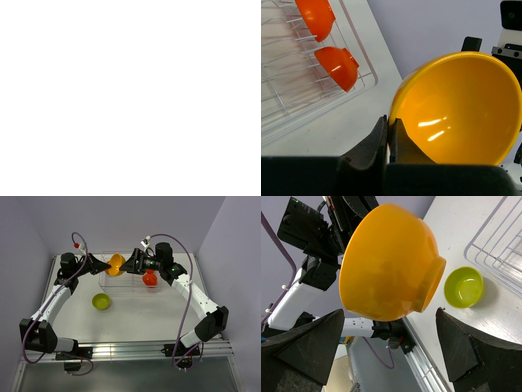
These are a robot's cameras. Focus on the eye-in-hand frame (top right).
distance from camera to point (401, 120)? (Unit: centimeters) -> Roughly 13.6 cm.
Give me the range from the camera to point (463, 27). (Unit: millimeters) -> Roughly 709 mm.
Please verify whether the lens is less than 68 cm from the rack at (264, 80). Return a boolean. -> true
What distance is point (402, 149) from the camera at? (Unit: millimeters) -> It's 87 mm away.
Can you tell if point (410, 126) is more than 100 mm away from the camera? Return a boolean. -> true
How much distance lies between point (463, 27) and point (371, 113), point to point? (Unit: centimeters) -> Around 43.8 cm.
